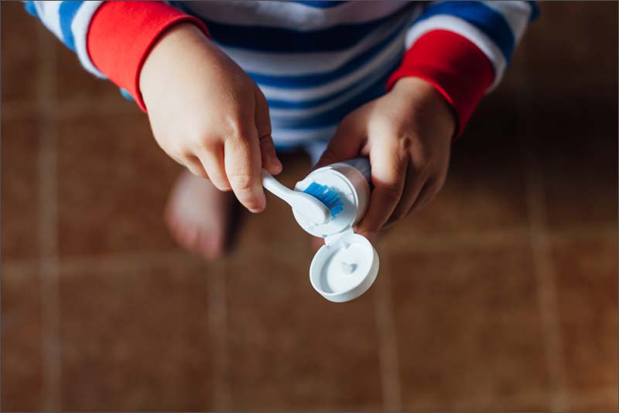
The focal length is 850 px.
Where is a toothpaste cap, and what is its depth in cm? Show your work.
Location: (344, 266)
Edge pixels: (321, 294), (367, 239)
Size in the image = √((367 - 321)² + (294 - 239)²) = 72 px
Real size ≈ 3.8 cm
Distance = focal length × real size / size in the image = 850 × 3.8 / 72 = 44.9 cm
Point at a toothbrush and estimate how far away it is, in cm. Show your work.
Location: (304, 199)
Edge pixels: (262, 181), (338, 211)
Size in the image = √((338 - 262)² + (211 - 181)²) = 82 px
Real size ≈ 4.2 cm
Distance = focal length × real size / size in the image = 850 × 4.2 / 82 = 43.5 cm
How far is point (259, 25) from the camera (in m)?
0.52
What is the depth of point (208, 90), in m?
0.44
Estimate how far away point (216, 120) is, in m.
0.43
